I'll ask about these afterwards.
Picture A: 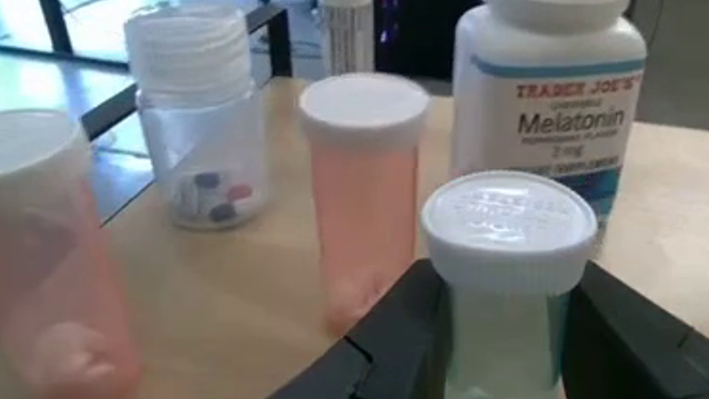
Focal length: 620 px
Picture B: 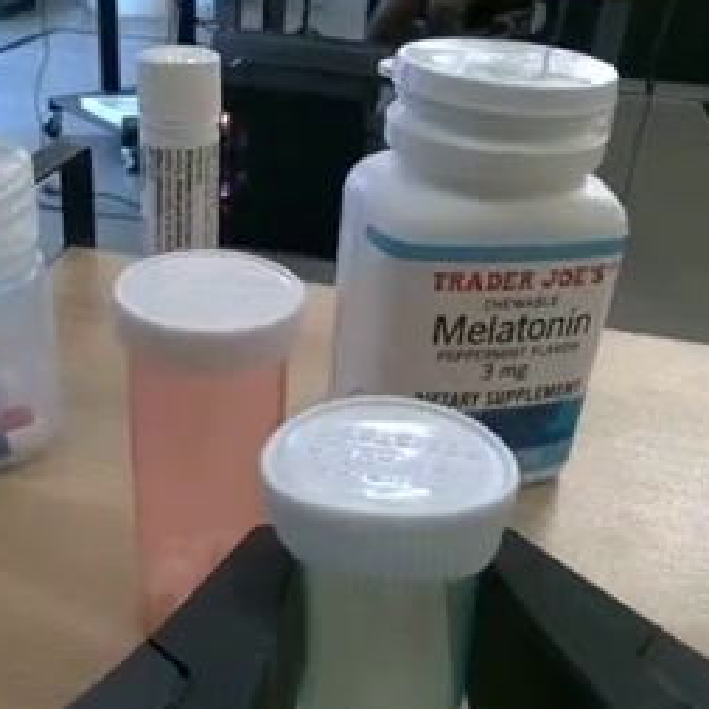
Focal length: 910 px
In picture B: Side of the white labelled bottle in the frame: left.
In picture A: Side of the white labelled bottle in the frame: right.
